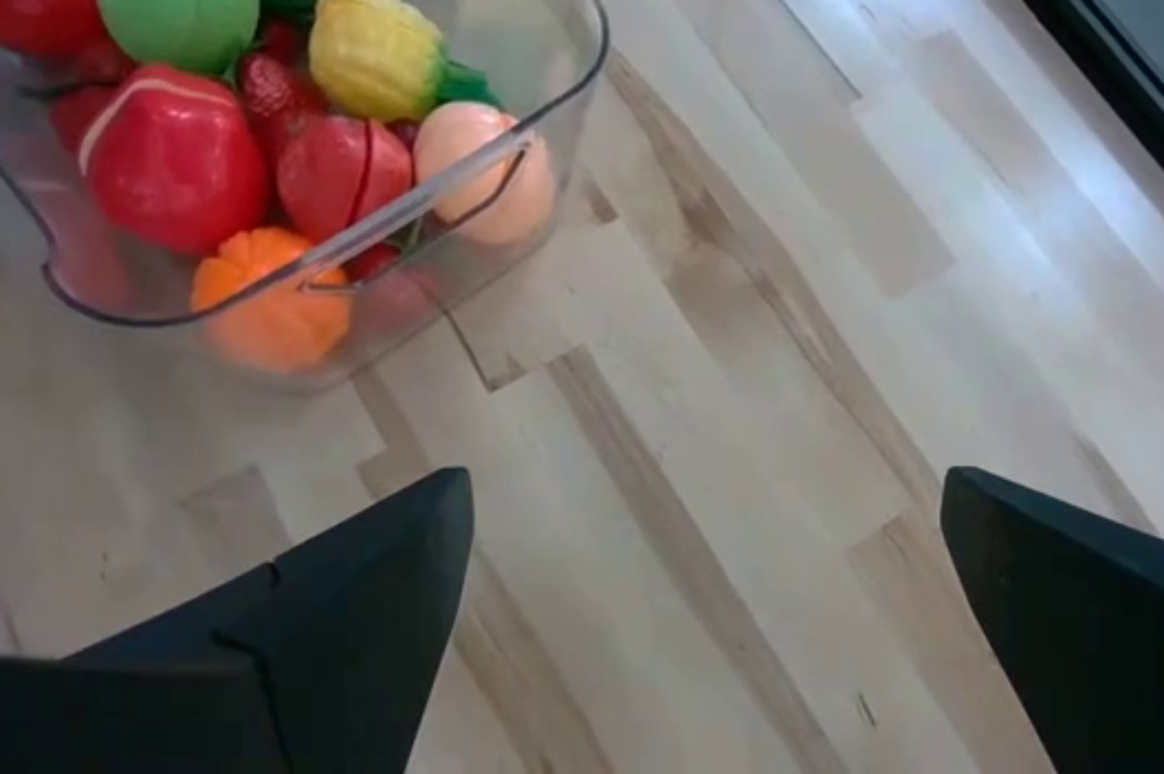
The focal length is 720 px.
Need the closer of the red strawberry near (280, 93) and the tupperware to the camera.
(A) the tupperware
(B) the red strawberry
B
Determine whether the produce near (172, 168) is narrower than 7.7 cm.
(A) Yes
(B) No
A
